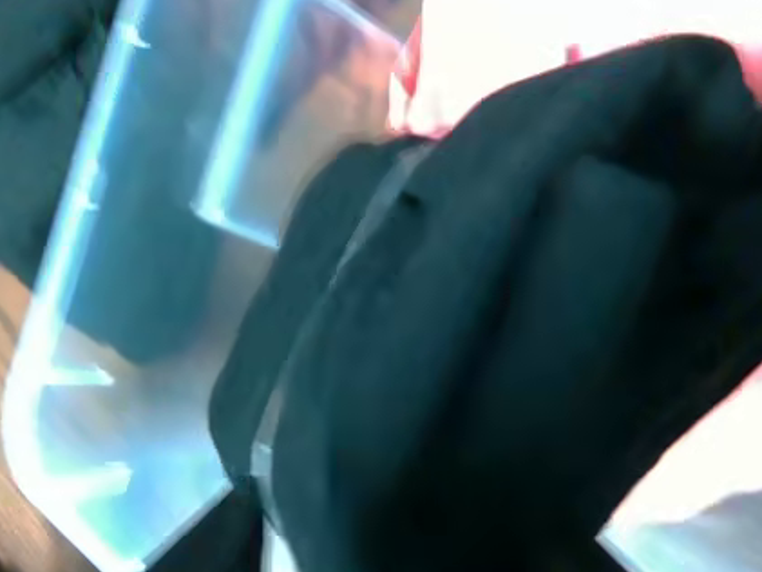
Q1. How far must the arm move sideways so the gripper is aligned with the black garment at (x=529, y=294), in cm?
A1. 1.9 centimetres to the right

